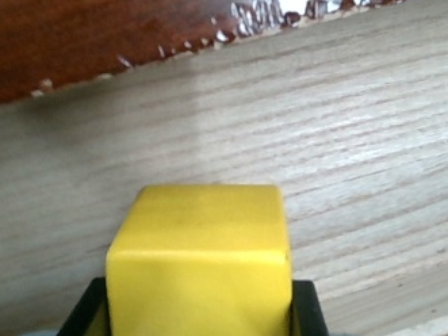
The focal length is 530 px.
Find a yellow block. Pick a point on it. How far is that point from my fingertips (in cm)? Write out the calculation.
Where the fingertips would meet: pixel (205, 309), depth ≈ 16.4 cm
Yellow block: pixel (199, 255), depth ≈ 13.8 cm
Forward = object depth − fingertip depth = 13.8 − 16.4 = -2.6 cm
Right of the fingertips ≈ 0.0 cm
Down from the fingertips ≈ -2.4 cm
Total distance = √(forward² + right² + down²) = √((-2.6)² + 0.0² + (-2.4)²) = 3.5 cm
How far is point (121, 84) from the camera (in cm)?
22.6
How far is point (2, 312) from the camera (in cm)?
22.9
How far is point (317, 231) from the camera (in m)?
0.245
